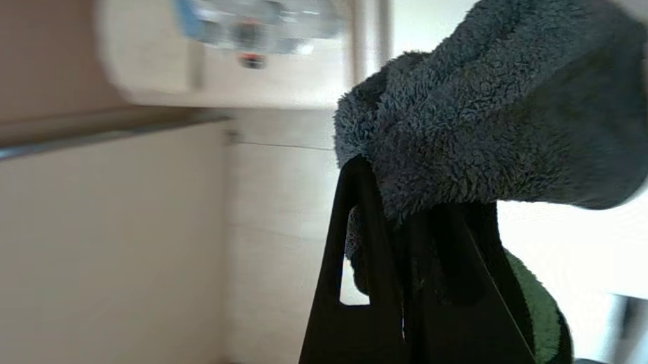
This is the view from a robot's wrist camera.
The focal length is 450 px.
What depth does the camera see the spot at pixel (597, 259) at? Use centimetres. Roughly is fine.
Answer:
That's 33 centimetres.
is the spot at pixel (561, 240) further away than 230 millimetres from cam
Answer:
Yep.
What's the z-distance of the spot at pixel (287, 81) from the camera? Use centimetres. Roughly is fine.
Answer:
92 centimetres or so.
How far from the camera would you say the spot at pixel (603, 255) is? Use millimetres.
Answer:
330 millimetres or so.
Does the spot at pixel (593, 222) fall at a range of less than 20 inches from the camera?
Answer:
Yep.
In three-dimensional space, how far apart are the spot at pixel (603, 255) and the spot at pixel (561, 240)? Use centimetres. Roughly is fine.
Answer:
Somewhere around 3 centimetres.
